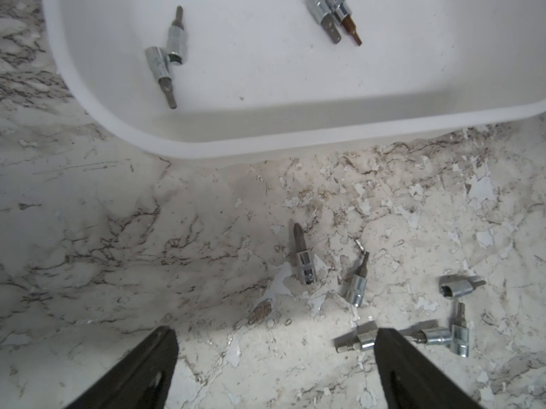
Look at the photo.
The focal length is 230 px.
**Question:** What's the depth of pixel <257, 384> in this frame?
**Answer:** 14.5 centimeters from the camera.

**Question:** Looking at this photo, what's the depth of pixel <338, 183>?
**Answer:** 16.2 centimeters, roughly.

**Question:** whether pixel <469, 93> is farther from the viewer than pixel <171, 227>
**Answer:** yes

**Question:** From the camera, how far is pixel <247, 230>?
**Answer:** 15.1 centimeters or so.

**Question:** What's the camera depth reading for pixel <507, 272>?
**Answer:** That's 17.6 centimeters.

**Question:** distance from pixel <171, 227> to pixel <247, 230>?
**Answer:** I'd say 4.8 centimeters.

